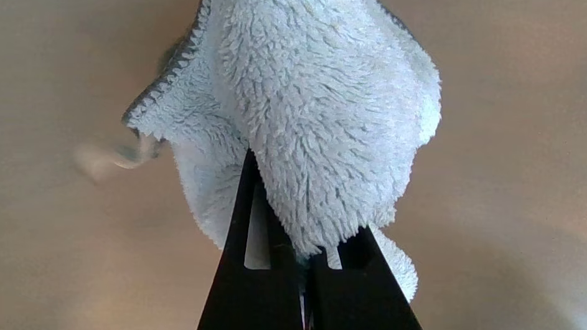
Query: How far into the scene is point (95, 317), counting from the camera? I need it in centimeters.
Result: Approx. 27.3cm
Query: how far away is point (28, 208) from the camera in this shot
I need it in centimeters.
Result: Approx. 23.3cm
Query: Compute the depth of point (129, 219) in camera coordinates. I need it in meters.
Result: Approx. 0.261m
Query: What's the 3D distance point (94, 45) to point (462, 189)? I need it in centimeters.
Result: Approx. 29.9cm
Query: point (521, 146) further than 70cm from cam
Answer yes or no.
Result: No
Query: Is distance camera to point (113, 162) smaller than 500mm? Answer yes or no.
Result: Yes
